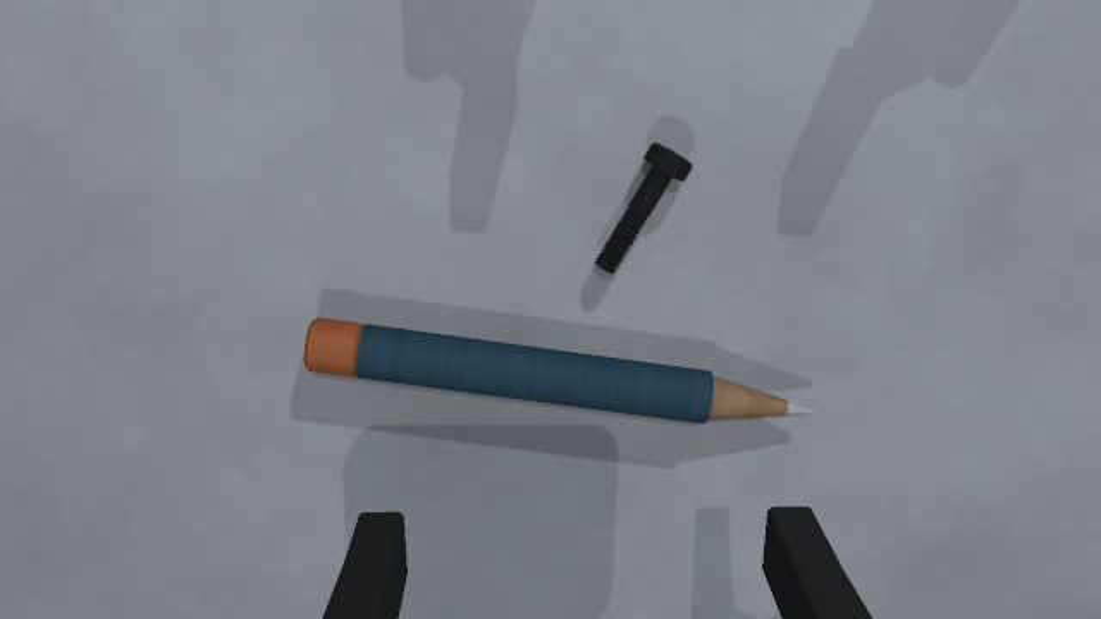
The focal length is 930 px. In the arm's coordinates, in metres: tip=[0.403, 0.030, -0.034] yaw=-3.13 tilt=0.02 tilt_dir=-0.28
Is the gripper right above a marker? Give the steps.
Marker: at (532, 373)
Spot straight below the gripper: (576, 405)
Error right in the image: about -0.011 m
Error up in the image: about 0.009 m
Image right, in the arm's axes = (cos(yaw), sin(yaw)) = (cos(-3.13), sin(-3.13)) = (-1.000, -0.012)
Image up, in the arm's axes = (-sin(yaw), cos(yaw)) = (0.012, -1.000)
Move = error right * image right + error up * image up = -0.011 * (-1.000, -0.012) + 0.009 * (0.012, -1.000) = (0.011, -0.009) m
Target = tip + move = (0.403, 0.030) + (0.011, -0.009) = (0.414, 0.021) m
Distance to move = sqrt(0.011^2 + (-0.009)^2) = 0.014 m
Lined up (within 0.02 m)? 0.014 < 0.02, so yes
